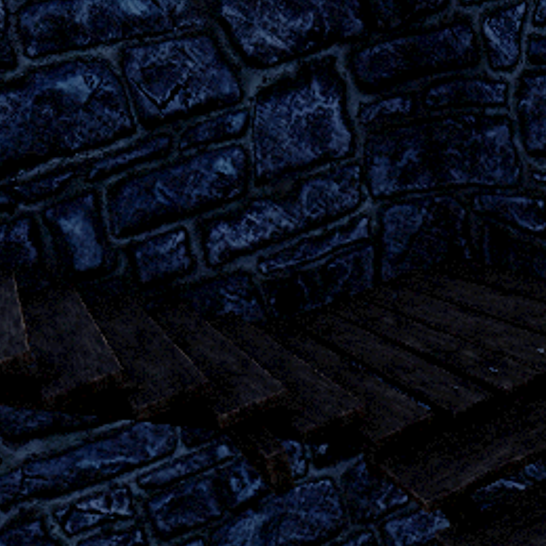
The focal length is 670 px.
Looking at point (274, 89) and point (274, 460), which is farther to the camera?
point (274, 89)

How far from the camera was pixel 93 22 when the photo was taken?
4.23 meters

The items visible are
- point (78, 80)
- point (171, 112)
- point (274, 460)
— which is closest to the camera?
point (274, 460)

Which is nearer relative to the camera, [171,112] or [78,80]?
[78,80]

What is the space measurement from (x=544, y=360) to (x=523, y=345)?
0.21 meters

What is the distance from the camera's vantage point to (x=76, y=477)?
4.77 metres

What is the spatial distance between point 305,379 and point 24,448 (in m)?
2.23

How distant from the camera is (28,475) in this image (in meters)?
4.63

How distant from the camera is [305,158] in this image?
504cm

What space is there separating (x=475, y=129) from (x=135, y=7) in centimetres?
256

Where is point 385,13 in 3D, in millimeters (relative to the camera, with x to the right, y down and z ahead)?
(798, -1932, 5010)

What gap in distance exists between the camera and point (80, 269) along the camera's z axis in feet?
14.8

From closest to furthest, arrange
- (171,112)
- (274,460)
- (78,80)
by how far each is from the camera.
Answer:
(274,460)
(78,80)
(171,112)

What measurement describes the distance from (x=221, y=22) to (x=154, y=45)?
516 mm

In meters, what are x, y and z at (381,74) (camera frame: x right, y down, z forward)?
(0.78, -1.51, 5.14)

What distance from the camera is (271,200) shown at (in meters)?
4.99

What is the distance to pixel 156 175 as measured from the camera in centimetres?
460

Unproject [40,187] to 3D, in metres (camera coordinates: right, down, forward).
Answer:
(-1.57, -0.57, 4.29)

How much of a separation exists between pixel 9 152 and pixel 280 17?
213 centimetres

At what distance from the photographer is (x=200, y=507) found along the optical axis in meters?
5.22

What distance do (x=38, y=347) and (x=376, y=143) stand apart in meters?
3.12

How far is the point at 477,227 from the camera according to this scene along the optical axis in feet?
17.6
